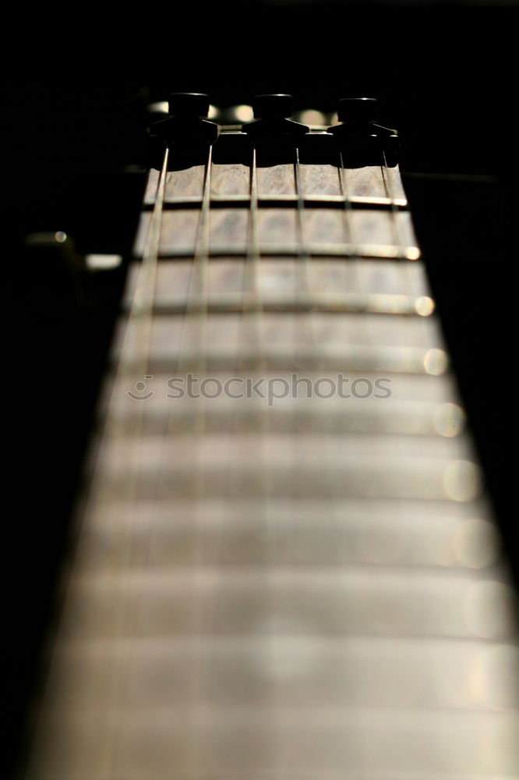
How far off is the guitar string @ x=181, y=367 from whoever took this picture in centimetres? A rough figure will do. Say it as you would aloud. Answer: Sixteen centimetres
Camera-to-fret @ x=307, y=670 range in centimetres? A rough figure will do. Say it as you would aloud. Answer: Thirteen centimetres
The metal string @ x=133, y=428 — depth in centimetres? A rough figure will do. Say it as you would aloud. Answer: Fifteen centimetres
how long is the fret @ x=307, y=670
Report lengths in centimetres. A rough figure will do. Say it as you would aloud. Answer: Five centimetres
